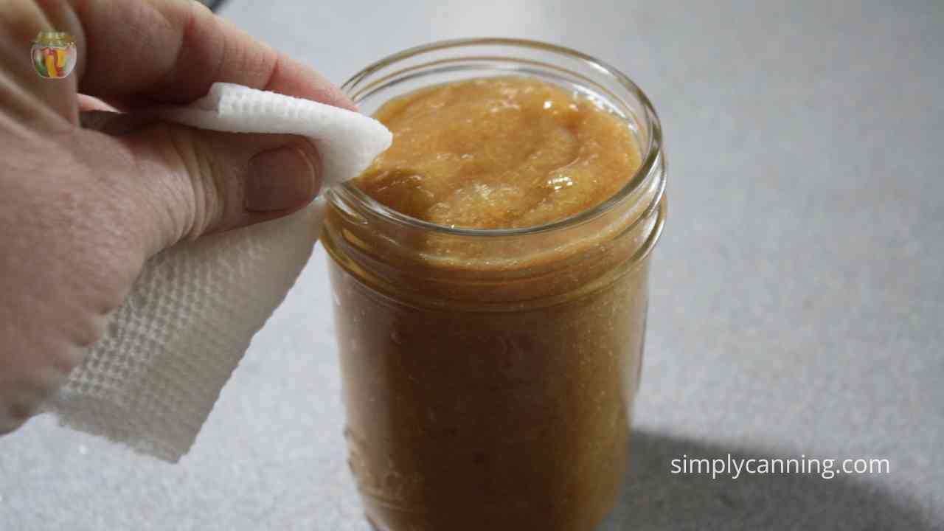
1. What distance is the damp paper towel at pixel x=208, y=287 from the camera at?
I'd estimate 29.2cm.
